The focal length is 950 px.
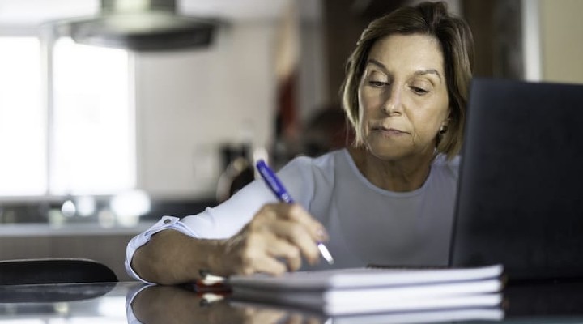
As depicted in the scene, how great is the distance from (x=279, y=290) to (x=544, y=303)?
0.29 metres

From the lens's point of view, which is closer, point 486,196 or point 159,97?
point 486,196

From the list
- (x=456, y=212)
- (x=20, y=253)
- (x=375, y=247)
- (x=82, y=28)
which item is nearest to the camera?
(x=456, y=212)

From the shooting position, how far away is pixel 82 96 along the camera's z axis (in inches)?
377

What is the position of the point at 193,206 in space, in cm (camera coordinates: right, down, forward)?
(-58, 26, 565)

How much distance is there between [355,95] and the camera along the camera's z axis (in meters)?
1.79

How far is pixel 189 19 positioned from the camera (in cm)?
404

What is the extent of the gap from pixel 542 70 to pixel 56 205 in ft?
10.1

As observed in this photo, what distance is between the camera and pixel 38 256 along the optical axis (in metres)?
3.19

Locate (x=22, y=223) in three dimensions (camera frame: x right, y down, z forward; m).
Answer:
(-1.39, 0.32, 4.87)

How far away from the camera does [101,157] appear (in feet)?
31.8

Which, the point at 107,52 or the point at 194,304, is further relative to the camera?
the point at 107,52

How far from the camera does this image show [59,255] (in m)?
3.20

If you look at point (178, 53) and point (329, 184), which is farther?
point (178, 53)

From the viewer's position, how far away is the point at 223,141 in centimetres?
992

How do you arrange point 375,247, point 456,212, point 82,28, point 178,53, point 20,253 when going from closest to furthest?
point 456,212 → point 375,247 → point 20,253 → point 82,28 → point 178,53

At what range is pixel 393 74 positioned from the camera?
1.60 m

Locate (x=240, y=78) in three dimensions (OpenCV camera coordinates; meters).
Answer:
(-0.53, -0.88, 9.93)

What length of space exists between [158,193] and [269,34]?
2.05m

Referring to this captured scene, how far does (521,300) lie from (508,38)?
270cm

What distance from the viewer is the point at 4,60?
9547 mm

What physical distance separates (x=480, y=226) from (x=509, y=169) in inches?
2.9

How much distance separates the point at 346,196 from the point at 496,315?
809 millimetres
